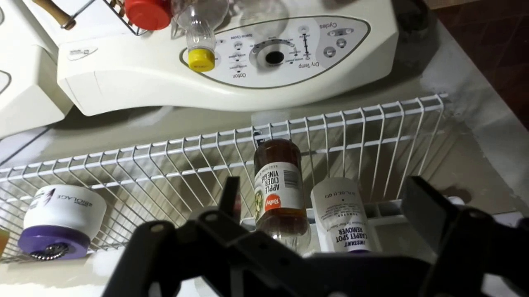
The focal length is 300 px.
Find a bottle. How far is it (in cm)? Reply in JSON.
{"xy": [282, 221], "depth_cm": 33.1}
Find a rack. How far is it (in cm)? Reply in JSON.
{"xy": [391, 141], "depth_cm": 43.4}
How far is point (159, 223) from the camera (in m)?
0.107
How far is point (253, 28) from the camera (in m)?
0.568
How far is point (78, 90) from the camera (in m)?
0.611
